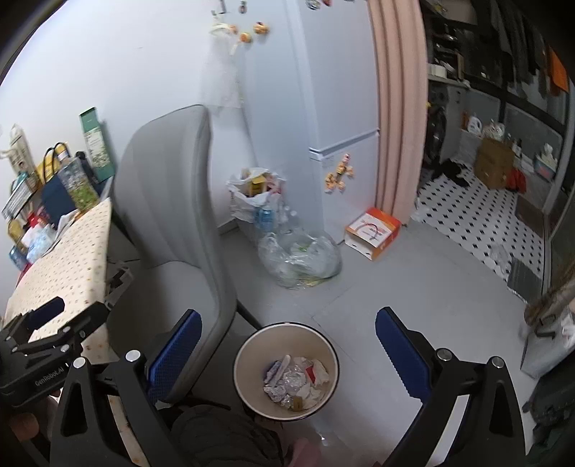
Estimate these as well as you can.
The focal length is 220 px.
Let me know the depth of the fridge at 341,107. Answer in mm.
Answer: 722
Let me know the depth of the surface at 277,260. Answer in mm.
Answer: 979
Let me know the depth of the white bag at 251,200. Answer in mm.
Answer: 1018
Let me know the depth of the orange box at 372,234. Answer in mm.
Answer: 1091
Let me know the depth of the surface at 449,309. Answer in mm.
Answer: 817
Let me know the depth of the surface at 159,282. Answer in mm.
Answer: 633
